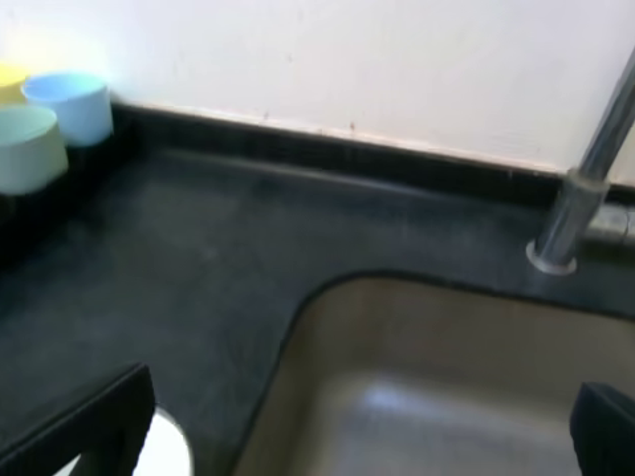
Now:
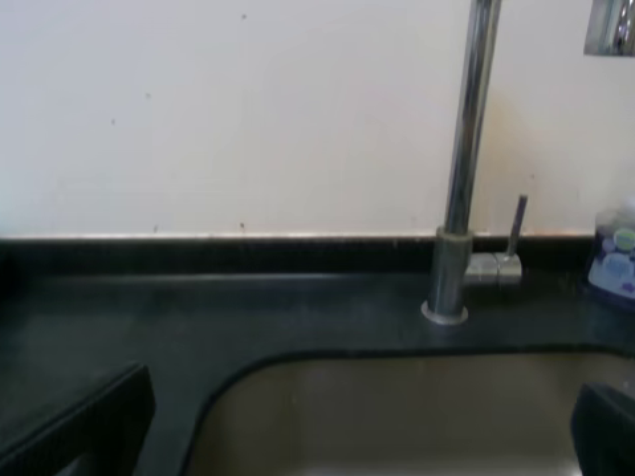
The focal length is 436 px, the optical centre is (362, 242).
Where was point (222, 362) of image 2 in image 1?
[318, 265]
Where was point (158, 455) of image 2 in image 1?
[257, 342]
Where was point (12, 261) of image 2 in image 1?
[136, 128]
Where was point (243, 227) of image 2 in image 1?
[353, 128]
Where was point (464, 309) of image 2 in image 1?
[573, 260]
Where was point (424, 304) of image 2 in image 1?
[530, 246]
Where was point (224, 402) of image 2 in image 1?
[318, 304]
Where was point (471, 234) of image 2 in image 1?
[608, 182]
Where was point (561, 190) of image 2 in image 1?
out of view
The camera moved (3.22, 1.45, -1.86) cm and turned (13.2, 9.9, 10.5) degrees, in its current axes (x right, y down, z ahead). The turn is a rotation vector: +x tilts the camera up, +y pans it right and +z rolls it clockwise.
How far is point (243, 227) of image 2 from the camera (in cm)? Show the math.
Match in image 1: (353, 128)
Lens distortion: small
Corrected for the turn = (353, 128) rotated by (-13.2, -9.9, -10.5) degrees = (267, 240)
Shift in x = 267 - 243 = 24 px
Pixels from centre = 267 - 362 = -95 px
Depth = (focal length · move right - pixels from centre · move ahead) / shift = (436 · 3.22 - (-95) · (-1.86)) / 24 = (1403.92 - 176.7) / 24 = 1227.22 / 24 = 51.1 cm
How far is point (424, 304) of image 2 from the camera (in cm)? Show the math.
Match in image 1: (530, 246)
Lens distortion: small
Corrected for the turn = (530, 246) rotated by (-13.2, -9.9, -10.5) degrees = (458, 322)
Shift in x = 458 - 424 = 34 px
Pixels from centre = 458 - 362 = 96 px
Depth = (focal length · move right - pixels from centre · move ahead) / shift = (436 · 3.22 - 96 · (-1.86)) / 34 = (1403.92 - (-178.56)) / 34 = 1582.48 / 34 = 46.5 cm
